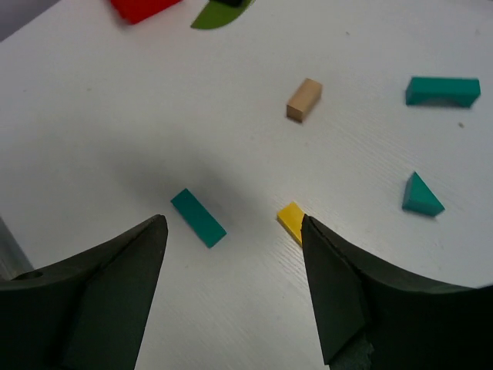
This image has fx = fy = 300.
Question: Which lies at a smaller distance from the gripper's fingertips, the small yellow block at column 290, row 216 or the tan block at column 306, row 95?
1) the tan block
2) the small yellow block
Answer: 2)

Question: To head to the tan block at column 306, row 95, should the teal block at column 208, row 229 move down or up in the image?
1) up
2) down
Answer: 1)

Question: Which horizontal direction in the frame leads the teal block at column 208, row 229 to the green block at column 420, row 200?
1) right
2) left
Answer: 1)

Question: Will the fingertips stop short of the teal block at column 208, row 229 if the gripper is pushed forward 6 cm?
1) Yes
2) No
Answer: 1)

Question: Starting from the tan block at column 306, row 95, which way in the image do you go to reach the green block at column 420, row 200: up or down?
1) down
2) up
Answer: 1)

